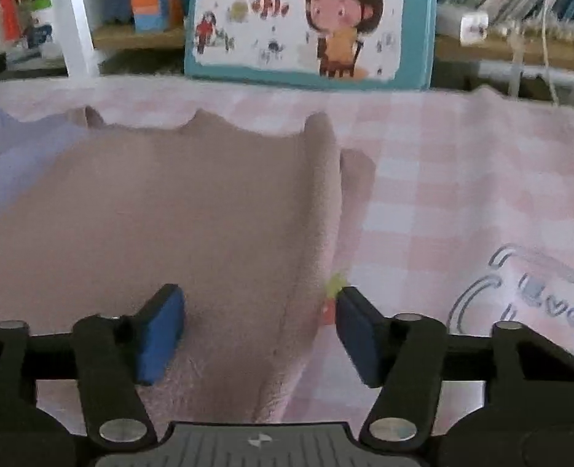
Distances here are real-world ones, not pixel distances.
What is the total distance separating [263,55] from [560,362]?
1.301 feet

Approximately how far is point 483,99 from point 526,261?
0.187 metres

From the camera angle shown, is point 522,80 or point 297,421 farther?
point 522,80

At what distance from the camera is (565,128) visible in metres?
0.316

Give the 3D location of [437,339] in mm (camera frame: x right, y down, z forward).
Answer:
(30, 21, 86)

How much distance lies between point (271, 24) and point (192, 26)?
0.302 ft

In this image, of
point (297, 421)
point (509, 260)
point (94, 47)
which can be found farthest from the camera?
point (94, 47)

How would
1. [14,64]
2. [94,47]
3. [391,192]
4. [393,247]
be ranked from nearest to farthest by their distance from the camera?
[393,247] < [391,192] < [94,47] < [14,64]

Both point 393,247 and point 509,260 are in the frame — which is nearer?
point 509,260

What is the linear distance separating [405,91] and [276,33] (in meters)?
0.133

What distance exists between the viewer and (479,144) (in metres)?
0.294

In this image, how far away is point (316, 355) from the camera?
0.164 metres

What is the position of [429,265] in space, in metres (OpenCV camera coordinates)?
(0.069, 0.016, 0.215)

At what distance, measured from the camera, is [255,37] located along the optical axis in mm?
411

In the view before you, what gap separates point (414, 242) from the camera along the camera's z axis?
229 mm

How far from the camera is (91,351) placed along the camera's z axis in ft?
0.254

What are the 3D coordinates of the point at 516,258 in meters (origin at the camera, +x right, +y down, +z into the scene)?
(0.113, 0.014, 0.206)

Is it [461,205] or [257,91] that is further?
[257,91]

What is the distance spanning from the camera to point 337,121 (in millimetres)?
346

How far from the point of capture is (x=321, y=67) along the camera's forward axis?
39.5 cm

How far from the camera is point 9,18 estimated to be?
531 mm

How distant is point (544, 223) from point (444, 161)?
83 mm

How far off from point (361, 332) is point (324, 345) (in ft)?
0.210
